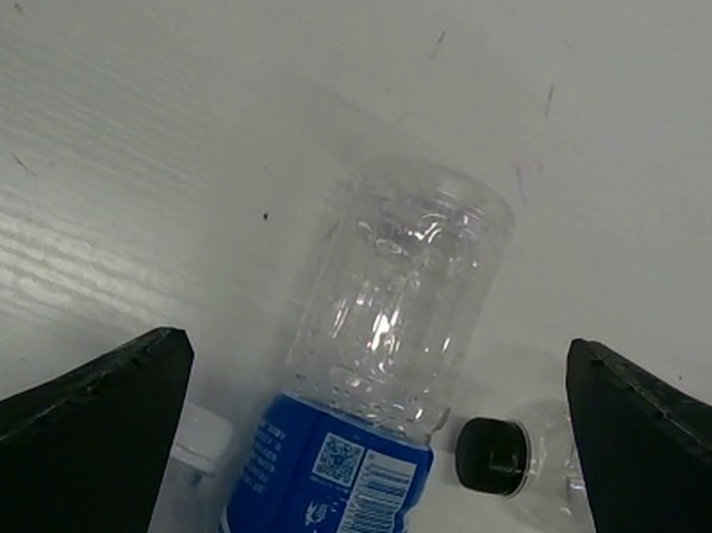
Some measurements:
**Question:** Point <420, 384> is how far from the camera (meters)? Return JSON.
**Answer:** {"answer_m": 0.294}

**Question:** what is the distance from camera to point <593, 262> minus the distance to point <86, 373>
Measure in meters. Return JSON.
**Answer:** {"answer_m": 0.224}

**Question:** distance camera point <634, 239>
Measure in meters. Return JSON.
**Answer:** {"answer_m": 0.353}

